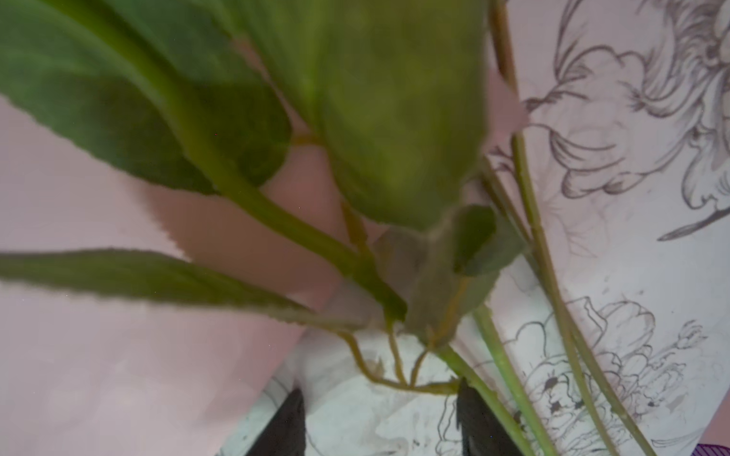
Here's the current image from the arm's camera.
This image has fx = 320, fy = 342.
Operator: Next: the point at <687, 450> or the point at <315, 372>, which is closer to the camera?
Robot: The point at <315, 372>, by the look of it.
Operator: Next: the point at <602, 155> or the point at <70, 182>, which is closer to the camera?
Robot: The point at <70, 182>, by the look of it.
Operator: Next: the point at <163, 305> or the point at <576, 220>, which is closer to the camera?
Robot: The point at <163, 305>, by the look of it.
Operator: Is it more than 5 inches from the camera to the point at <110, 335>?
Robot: no
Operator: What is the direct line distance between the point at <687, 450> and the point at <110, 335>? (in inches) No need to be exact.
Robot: Estimated: 12 inches.
